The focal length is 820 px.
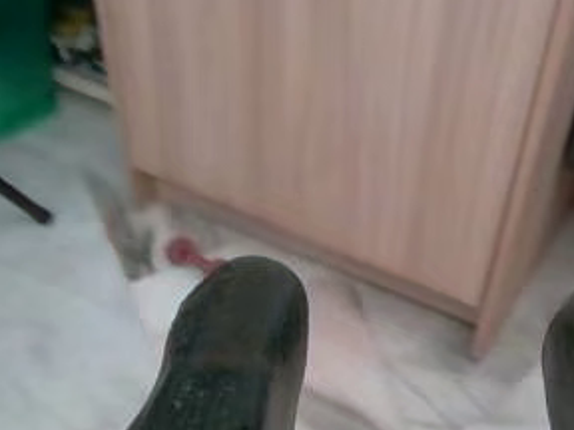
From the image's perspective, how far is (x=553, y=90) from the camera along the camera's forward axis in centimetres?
79.2

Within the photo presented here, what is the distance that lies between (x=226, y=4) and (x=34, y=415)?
53.1 cm

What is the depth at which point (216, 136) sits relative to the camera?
1.078m

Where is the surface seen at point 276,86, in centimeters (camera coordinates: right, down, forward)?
(-1.1, -15.1, 97.4)

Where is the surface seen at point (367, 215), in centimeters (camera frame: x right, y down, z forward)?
(10.2, 0.2, 100.8)

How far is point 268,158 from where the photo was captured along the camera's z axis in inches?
41.27

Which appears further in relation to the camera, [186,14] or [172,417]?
[186,14]

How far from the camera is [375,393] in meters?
0.999

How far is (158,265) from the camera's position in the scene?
1172 mm

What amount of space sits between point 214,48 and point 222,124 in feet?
0.345

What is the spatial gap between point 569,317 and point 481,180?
0.811 m

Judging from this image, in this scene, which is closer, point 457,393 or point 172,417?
point 172,417

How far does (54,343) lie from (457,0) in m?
0.654

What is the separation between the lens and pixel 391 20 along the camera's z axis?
83.8cm

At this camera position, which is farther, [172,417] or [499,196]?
[499,196]

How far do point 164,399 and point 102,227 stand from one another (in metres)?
1.195

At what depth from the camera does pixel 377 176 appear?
0.961 m

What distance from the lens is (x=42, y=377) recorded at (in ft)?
3.326

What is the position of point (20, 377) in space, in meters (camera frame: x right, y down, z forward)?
(-0.327, 0.202, 1.014)

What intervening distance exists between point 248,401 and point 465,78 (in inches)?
31.29

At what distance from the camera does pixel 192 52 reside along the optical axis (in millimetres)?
1017
